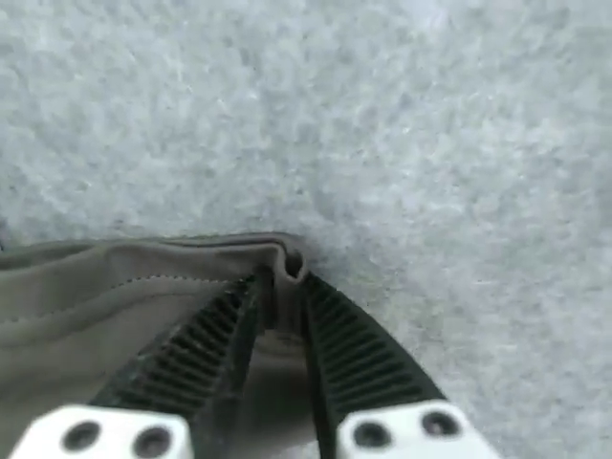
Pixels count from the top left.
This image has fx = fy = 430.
the spot at (x=289, y=74) distance to camera	90 mm
nearest pick (the spot at (x=25, y=298), the spot at (x=525, y=120))	the spot at (x=525, y=120)
the spot at (x=282, y=81) depth value	90 mm
the spot at (x=14, y=147) observed depth	103 mm
